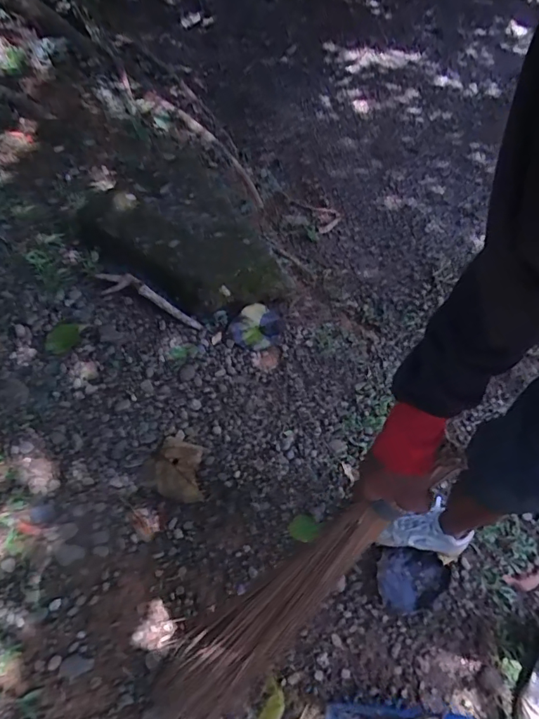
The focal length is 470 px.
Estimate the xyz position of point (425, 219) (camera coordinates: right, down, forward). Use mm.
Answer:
(643, -578, 1934)

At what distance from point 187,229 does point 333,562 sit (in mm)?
1017

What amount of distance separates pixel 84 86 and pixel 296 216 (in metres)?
0.88

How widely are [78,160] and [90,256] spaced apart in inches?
17.07

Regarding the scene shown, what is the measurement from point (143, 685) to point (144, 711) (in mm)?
39

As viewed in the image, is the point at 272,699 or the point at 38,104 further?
the point at 38,104

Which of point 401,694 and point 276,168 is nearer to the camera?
point 401,694

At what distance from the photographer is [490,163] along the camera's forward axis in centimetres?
225.2

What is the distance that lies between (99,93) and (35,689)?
5.692 feet

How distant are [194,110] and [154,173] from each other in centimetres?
73.0

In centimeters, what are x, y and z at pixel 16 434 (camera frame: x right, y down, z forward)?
(-56.4, 16.8, 104.9)

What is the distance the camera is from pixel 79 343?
1192 millimetres

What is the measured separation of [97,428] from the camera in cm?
109.6

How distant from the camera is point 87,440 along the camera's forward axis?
107.6cm

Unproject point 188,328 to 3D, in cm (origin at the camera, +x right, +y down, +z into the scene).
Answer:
(-21.9, -8.3, 127.5)

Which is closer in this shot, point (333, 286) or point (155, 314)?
point (155, 314)

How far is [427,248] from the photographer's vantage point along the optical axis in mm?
1821

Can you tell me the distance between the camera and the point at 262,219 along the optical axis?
5.872 ft

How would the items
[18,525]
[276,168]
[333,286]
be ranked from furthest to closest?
[276,168]
[333,286]
[18,525]

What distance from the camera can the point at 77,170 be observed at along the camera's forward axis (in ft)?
4.87

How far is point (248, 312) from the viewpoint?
1.32 meters

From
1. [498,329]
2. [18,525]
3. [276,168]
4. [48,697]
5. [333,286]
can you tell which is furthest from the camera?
[276,168]

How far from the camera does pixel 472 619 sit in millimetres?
1000
